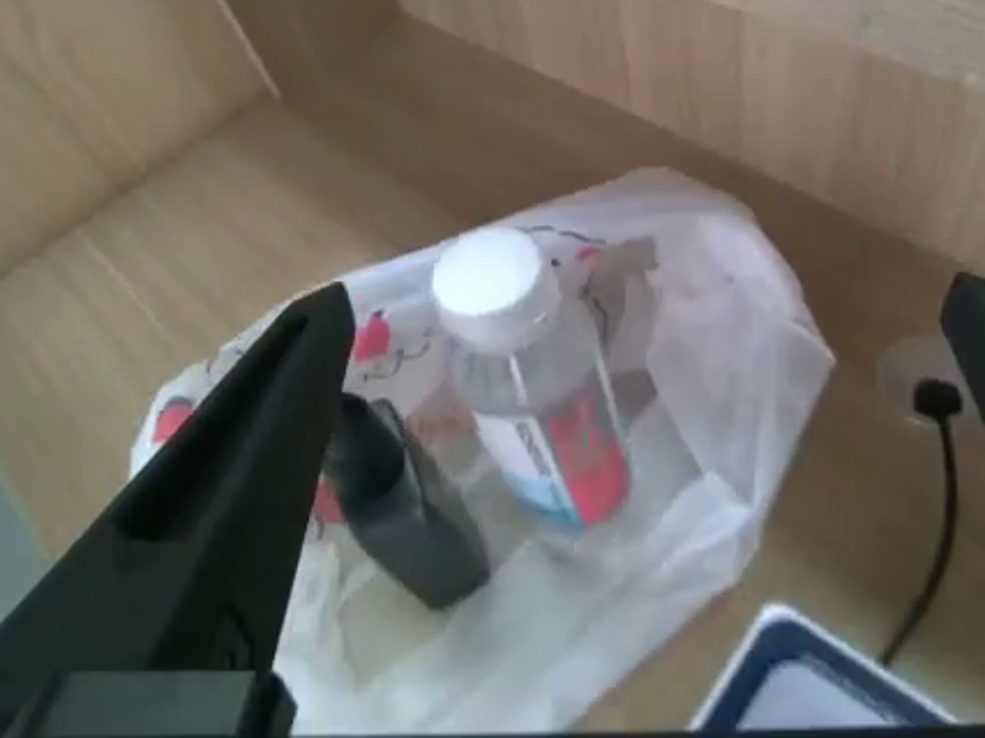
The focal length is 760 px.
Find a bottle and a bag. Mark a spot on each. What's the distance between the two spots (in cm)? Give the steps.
Bottle: at (529, 379), depth: about 26.4 cm
Bag: at (499, 665), depth: about 34.0 cm
Gap in the image plane: about 13.4 cm
Depth gap = 34.0 - 26.4 = 7.6 cm
Distance = sqrt(gap in the image plane^2 + depth gap^2) = sqrt(13.4^2 + 7.6^2) = 15.4 cm
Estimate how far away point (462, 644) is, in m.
0.358
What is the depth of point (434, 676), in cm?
35.2
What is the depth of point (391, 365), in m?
0.402
